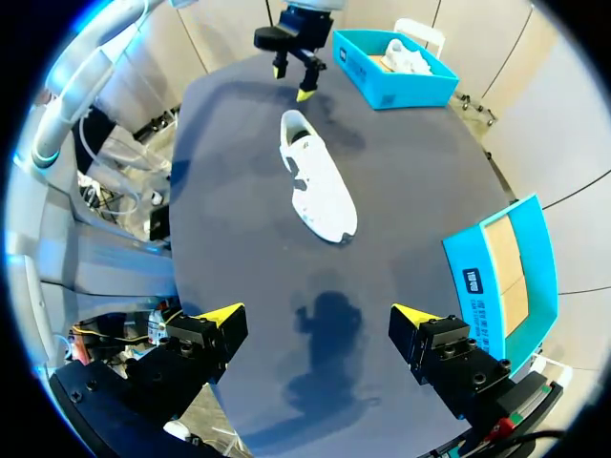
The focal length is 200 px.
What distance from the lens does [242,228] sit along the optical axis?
0.428 m

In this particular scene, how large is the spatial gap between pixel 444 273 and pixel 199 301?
1.877ft

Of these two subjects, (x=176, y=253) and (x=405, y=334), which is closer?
(x=405, y=334)

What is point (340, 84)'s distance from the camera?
52.6cm

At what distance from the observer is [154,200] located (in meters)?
1.285

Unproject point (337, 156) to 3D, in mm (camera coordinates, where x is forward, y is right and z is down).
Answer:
(459, 45, -187)

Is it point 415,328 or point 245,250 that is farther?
point 245,250

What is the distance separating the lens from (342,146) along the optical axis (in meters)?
0.465

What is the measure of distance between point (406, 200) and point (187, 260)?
1.784 feet

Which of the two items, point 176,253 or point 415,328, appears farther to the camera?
point 176,253

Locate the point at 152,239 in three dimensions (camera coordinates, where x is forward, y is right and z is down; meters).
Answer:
(0.856, -0.950, 0.025)

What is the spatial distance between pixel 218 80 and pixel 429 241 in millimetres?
963

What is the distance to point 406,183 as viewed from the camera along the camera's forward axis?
438 millimetres

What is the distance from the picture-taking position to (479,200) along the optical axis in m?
0.423

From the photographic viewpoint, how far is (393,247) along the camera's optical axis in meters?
0.407

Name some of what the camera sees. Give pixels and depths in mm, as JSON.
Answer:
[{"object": "shoe", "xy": [320, 185], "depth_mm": 357}]

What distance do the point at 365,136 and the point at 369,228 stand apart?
0.248 metres

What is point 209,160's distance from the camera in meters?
0.476
